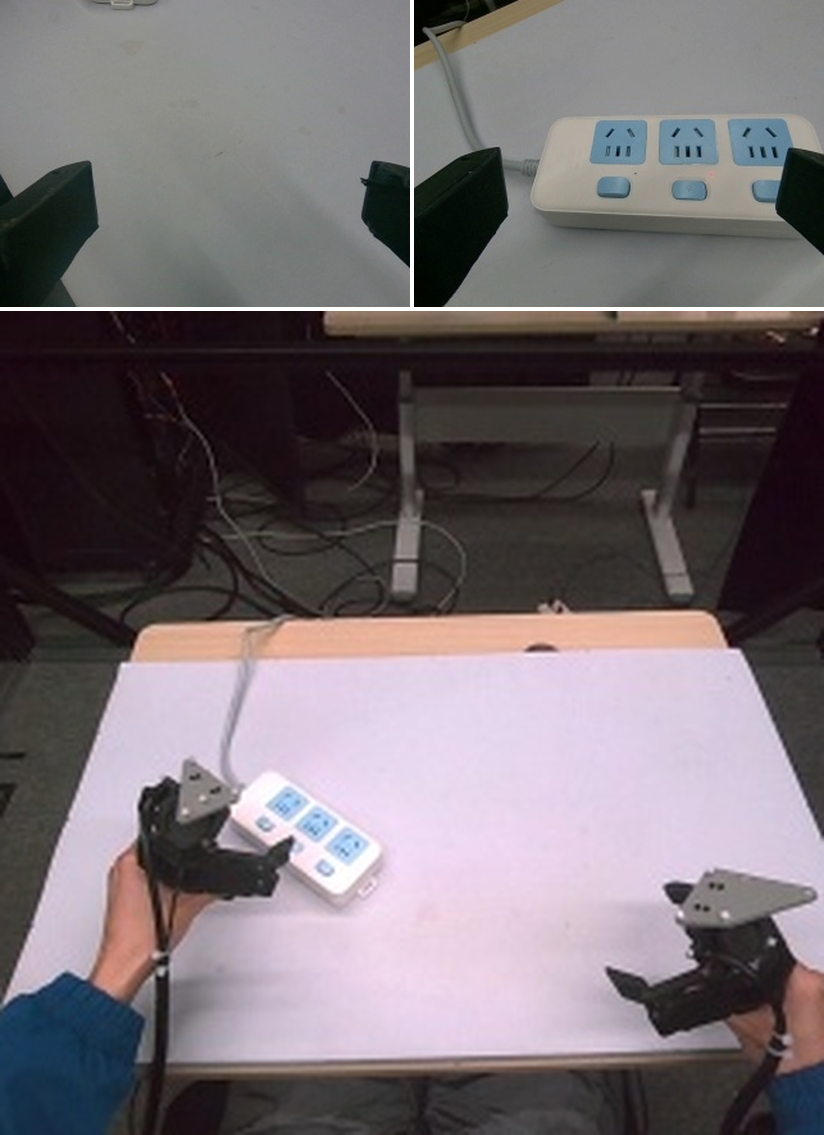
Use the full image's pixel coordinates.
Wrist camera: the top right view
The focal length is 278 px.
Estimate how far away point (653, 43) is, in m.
0.272
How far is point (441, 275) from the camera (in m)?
0.063
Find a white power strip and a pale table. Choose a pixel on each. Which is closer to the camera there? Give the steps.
White power strip: at (673, 175), depth ~ 15.7 cm
Pale table: at (734, 58), depth ~ 24.5 cm
Compare the depths: 15.7 < 24.5
Answer: white power strip
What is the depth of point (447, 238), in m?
0.065
